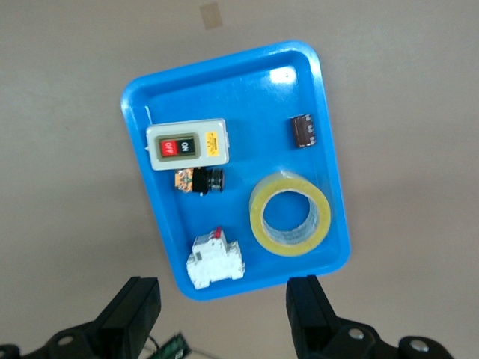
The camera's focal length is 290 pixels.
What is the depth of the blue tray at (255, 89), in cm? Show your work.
Actual size ≈ 33.1 cm
Edge pixels: (214, 59), (266, 287)
Size in the image = sqrt((266 - 214)^2 + (287 - 59)^2) = 234 px
Distance = focal length * actual size / size in the image = 290 * 33.1 / 234 = 41.0 cm
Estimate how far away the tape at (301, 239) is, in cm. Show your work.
Actual size ≈ 10.8 cm
Edge pixels: (259, 242), (315, 186)
Size in the image = sqrt((315 - 259)^2 + (242 - 186)^2) = 79 px
Distance = focal length * actual size / size in the image = 290 * 10.8 / 79 = 39.6 cm
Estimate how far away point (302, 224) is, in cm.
44.9
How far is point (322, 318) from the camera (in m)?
0.11
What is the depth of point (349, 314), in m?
0.49
